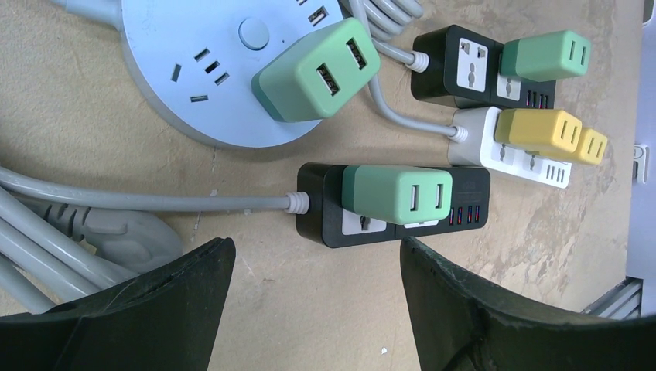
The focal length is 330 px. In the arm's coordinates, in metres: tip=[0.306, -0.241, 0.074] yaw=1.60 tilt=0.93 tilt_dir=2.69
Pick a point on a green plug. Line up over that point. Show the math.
Green plug: at (399, 195)
Going straight down, the gripper lands at: (265, 226)
Offset right in the image ≈ 0.035 m
Offset up in the image ≈ 0.022 m
Image right, in the arm's axes = (cos(yaw), sin(yaw)) = (cos(1.60), sin(1.60)) = (-0.029, 1.000)
Image up, in the arm's axes = (-sin(yaw), cos(yaw)) = (-1.000, -0.029)
Move = offset right × image right + offset up × image up = 0.035 × (-0.029, 1.000) + 0.022 × (-1.000, -0.029) = (-0.023, 0.034) m
Goal = tip + move = (0.306, -0.241) + (-0.023, 0.034) = (0.283, -0.207) m
Length of the move = √((-0.023)² + 0.034²) = 0.041 m
Lined up before the move (within 0.02 m)? 0.041 ≥ 0.02, so no
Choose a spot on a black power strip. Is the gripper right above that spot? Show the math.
Black power strip: at (319, 224)
Going straight down, the gripper lands at: (265, 226)
Offset right in the image ≈ 0.021 m
Offset up in the image ≈ 0.003 m
Image right, in the arm's axes = (cos(yaw), sin(yaw)) = (cos(1.60), sin(1.60)) = (-0.029, 1.000)
Image up, in the arm's axes = (-sin(yaw), cos(yaw)) = (-1.000, -0.029)
Move = offset right × image right + offset up × image up = 0.021 × (-0.029, 1.000) + 0.003 × (-1.000, -0.029) = (-0.004, 0.021) m
Goal = tip + move = (0.306, -0.241) + (-0.004, 0.021) = (0.302, -0.220) m
Length of the move = √((-0.004)² + 0.021²) = 0.021 m
Lined up (within 0.02 m)? 0.021 ≥ 0.02, so no
